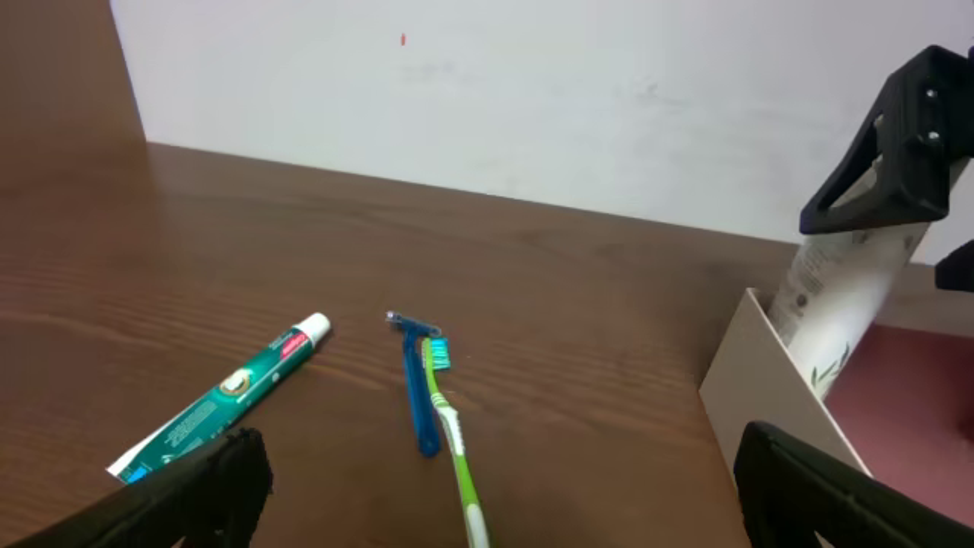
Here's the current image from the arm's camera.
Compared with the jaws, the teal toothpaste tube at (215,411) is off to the left.
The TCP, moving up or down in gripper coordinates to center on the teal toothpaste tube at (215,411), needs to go 12.3 cm down.
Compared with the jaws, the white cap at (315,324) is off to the left.
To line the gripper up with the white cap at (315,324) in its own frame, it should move 12.3 cm left and 11.2 cm down.
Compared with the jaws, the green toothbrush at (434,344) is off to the left.
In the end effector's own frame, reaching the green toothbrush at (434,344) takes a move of 4.0 cm left, 13.1 cm down and 22.9 cm forward.
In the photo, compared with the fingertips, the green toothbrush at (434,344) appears higher.
